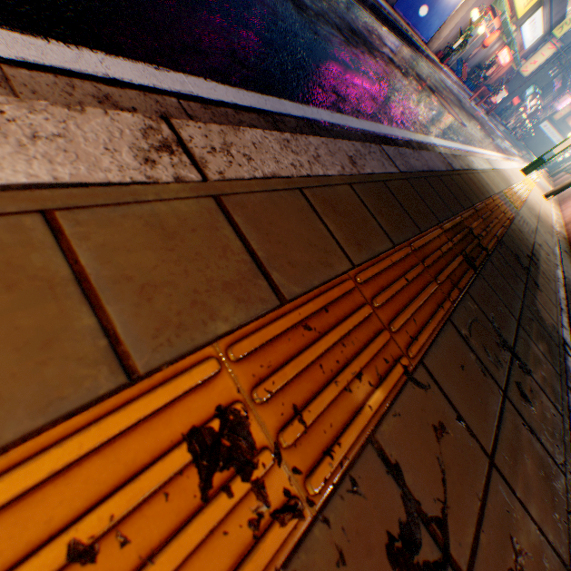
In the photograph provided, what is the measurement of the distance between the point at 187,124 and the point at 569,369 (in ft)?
7.52

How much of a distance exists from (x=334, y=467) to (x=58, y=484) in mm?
419

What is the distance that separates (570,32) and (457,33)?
27502 mm

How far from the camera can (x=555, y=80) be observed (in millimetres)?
39723

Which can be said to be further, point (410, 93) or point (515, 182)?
point (515, 182)

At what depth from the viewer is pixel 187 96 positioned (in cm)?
126

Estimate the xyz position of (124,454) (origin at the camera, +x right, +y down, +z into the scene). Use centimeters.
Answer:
(-21, 22, 39)

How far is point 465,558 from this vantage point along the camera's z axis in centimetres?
62

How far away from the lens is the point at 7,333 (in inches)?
15.2

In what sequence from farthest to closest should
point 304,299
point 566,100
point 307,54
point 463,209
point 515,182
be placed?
point 566,100
point 515,182
point 307,54
point 463,209
point 304,299

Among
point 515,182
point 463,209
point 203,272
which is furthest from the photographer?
point 515,182

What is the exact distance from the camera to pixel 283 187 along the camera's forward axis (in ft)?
3.06

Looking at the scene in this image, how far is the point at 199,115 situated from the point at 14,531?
1.33 m

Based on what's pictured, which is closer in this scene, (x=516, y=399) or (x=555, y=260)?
(x=516, y=399)

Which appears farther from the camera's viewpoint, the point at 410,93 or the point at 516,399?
the point at 410,93

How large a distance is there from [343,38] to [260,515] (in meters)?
5.40

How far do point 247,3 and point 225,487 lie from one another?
330cm

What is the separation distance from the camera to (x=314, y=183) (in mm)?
1058

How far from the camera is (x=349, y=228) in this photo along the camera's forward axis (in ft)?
3.42

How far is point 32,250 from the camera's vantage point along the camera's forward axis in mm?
449

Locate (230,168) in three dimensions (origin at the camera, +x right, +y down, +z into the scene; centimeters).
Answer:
(-16, -33, 82)

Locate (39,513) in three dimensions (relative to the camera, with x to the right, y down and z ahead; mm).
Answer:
(-272, 252, 324)

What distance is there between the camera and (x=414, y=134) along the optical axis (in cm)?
356
